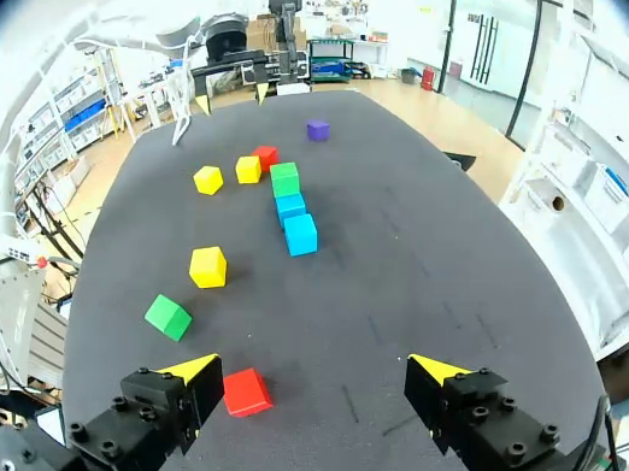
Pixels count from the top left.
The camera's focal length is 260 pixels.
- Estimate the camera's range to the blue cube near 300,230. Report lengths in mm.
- Close to 258 mm.
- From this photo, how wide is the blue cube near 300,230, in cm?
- 3.2 cm or so.
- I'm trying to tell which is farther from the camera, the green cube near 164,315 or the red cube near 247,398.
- The green cube is further away.
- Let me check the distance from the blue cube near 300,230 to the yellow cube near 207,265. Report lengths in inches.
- About 3.9 in, straight-line.
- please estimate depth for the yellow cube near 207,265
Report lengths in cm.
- Somewhere near 23.1 cm.
